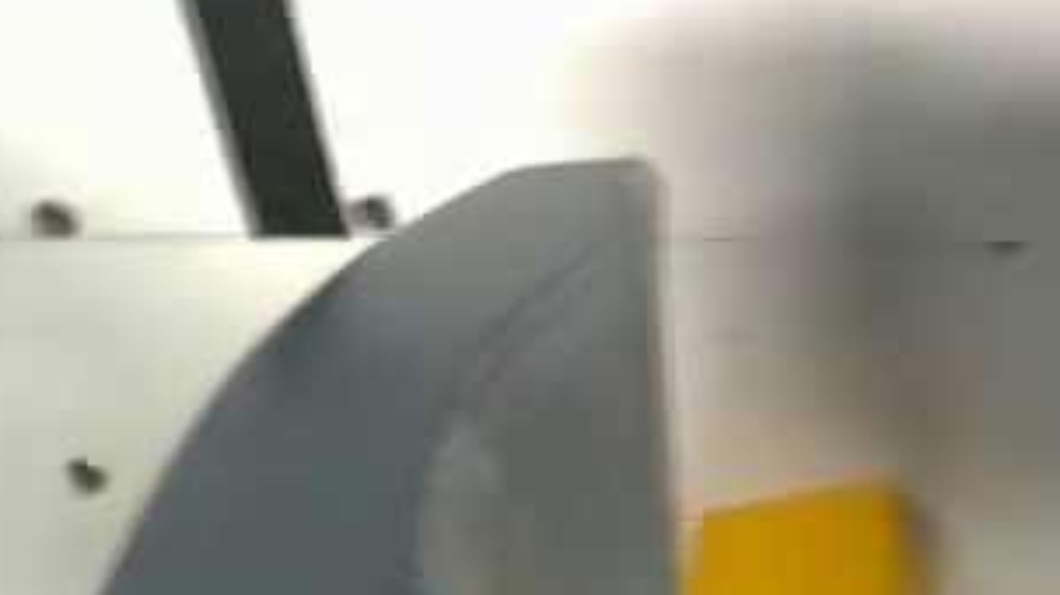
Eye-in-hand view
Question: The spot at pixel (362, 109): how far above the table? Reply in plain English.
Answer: Its height is 0.0 cm.

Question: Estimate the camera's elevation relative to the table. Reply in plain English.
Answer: The camera is at 20.4 cm.

